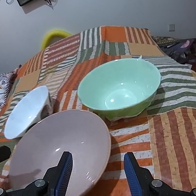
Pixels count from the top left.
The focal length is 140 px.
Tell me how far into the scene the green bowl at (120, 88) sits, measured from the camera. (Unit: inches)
11.2 in.
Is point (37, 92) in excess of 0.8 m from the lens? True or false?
False.
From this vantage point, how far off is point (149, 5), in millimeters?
1190 mm.
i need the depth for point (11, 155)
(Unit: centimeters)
26.0 cm.
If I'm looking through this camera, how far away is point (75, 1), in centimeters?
111.8 cm.
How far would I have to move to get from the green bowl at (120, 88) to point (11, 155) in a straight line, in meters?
0.280 m.
